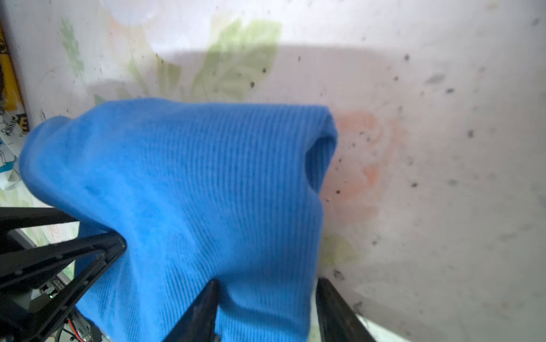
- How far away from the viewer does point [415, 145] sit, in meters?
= 0.064
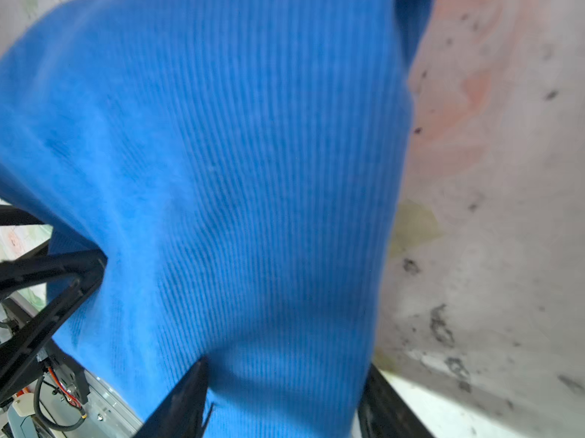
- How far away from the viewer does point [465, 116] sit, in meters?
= 0.066
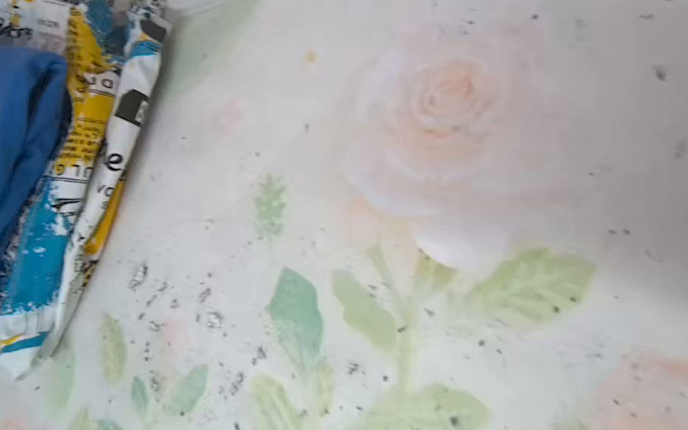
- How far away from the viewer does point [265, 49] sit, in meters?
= 0.313
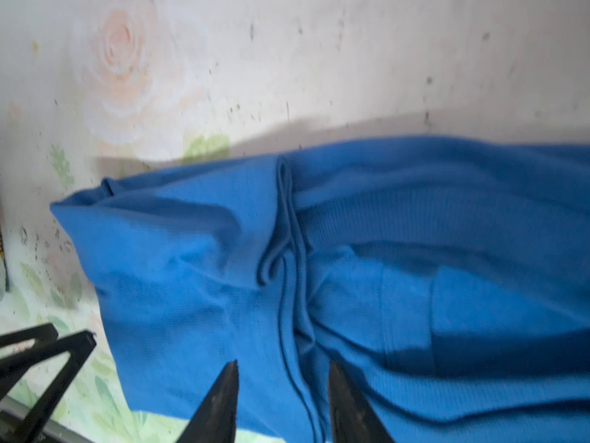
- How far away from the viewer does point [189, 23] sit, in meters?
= 0.146
